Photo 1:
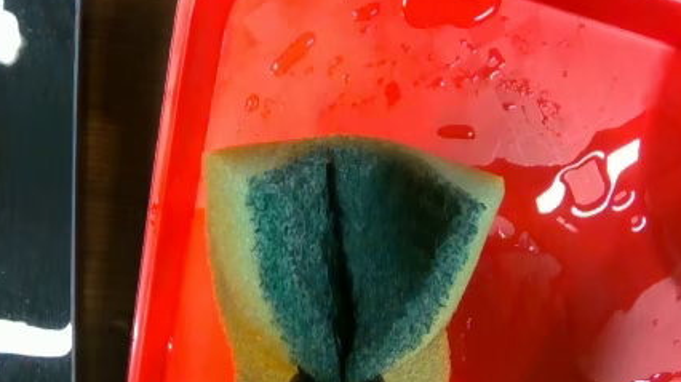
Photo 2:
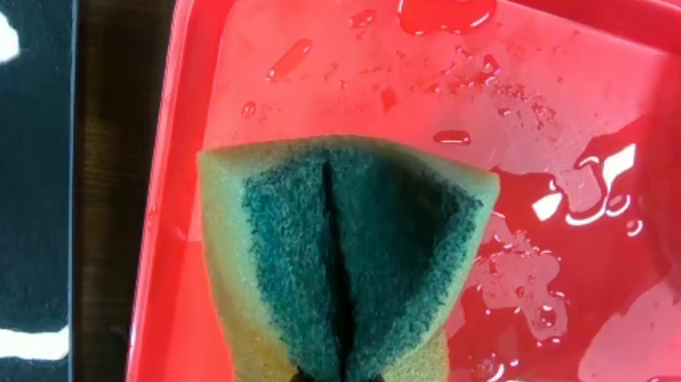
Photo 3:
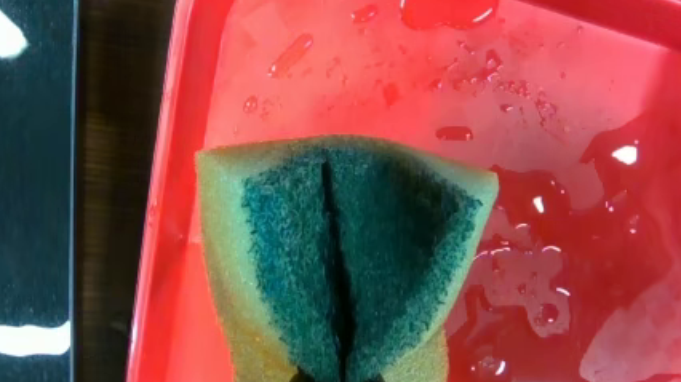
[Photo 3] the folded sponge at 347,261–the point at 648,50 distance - 16.7 cm
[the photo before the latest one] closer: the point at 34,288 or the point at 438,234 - the point at 438,234
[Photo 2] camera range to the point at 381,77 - 17.8 cm
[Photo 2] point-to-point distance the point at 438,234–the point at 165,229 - 10.8 cm
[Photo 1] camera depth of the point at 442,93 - 18.3 cm
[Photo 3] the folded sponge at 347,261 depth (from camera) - 8.7 cm
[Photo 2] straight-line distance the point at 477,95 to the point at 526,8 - 3.3 cm
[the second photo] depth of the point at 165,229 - 16.9 cm
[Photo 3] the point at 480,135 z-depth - 19.1 cm
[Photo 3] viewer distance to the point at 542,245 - 21.1 cm
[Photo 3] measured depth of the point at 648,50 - 19.3 cm
